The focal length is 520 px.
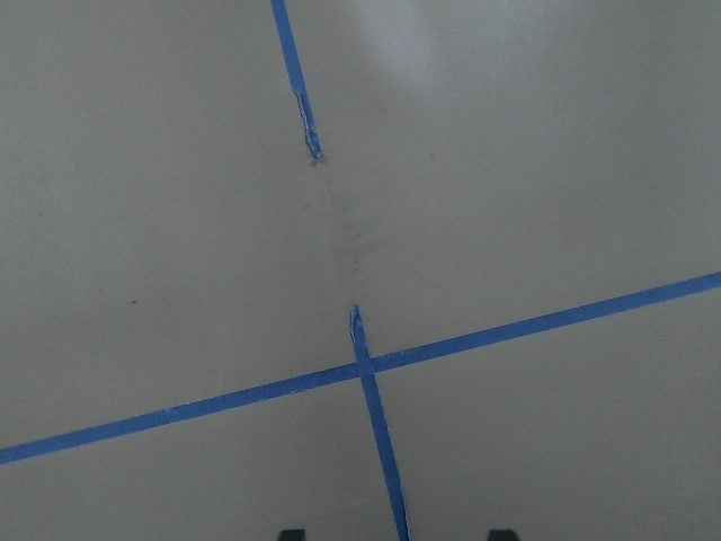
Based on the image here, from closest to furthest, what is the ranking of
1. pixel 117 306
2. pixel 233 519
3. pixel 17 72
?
pixel 233 519, pixel 117 306, pixel 17 72

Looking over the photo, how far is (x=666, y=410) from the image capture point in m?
0.339

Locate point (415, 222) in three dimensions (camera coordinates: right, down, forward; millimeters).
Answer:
(37, -35, 363)

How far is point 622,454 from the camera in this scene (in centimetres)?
33.6

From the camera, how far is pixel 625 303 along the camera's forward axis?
35.0 cm

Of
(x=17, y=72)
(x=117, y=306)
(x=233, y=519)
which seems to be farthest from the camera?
(x=17, y=72)

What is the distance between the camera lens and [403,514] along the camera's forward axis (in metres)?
0.335

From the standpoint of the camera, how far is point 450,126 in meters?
0.372

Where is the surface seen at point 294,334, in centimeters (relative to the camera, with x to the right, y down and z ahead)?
(-4.5, 4.1, 35.4)

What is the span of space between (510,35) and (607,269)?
0.182 metres

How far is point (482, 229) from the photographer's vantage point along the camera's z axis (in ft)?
1.183

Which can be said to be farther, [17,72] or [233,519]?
[17,72]

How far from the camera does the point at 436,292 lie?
35.5 cm

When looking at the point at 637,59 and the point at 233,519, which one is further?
the point at 637,59

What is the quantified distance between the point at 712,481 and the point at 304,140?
0.351m

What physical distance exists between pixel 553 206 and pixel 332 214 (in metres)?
0.152

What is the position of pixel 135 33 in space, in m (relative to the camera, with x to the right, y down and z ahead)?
(-0.169, -0.180, 0.392)

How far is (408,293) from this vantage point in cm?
35.6

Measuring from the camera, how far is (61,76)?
0.388 metres

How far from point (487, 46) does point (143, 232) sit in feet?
0.918

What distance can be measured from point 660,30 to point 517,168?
5.86 inches

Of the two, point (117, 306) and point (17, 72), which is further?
point (17, 72)

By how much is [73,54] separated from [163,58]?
69 millimetres
